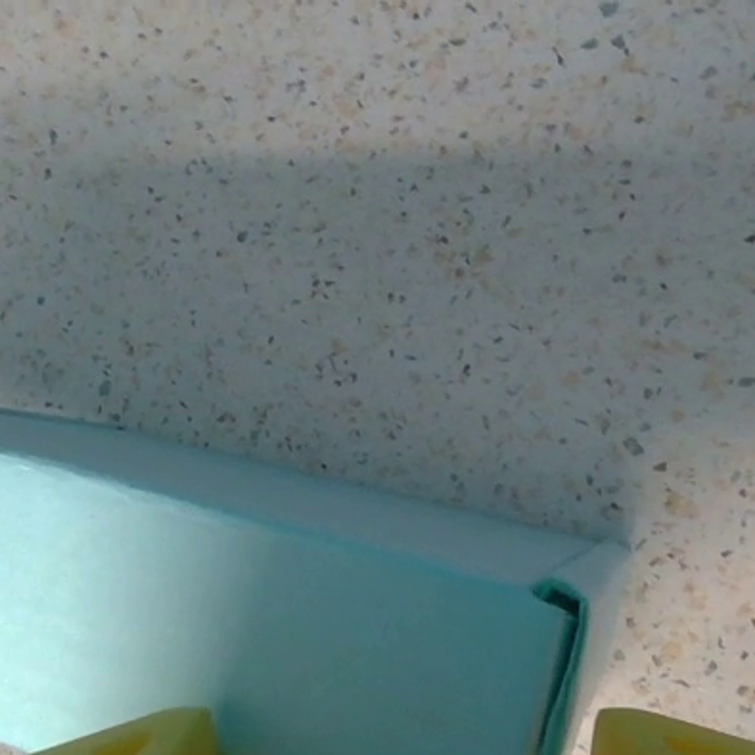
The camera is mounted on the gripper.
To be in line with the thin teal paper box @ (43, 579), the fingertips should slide 0.051 meters to the left.
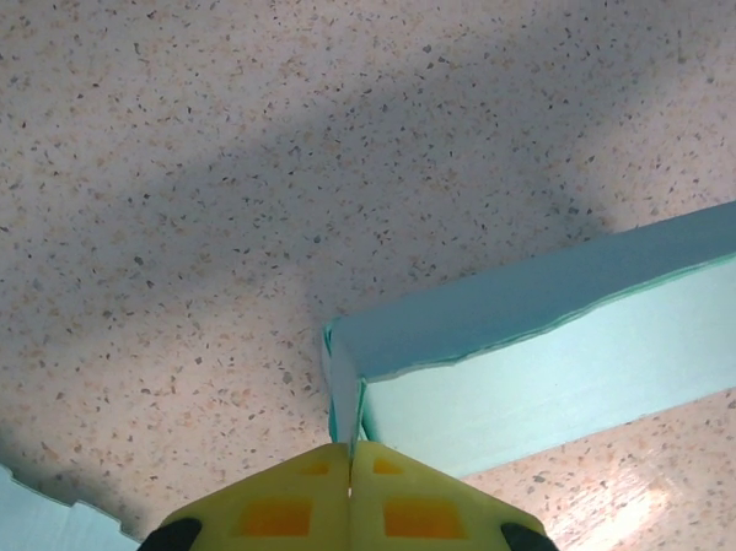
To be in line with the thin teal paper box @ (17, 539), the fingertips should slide 0.132 meters to the left.
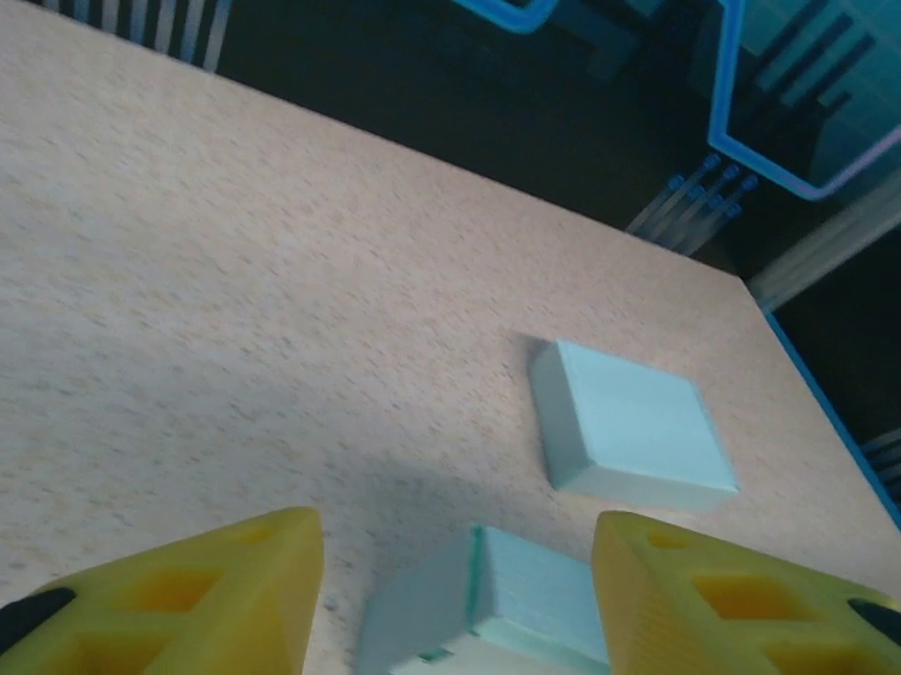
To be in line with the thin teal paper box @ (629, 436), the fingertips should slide 0.121 meters to the right.
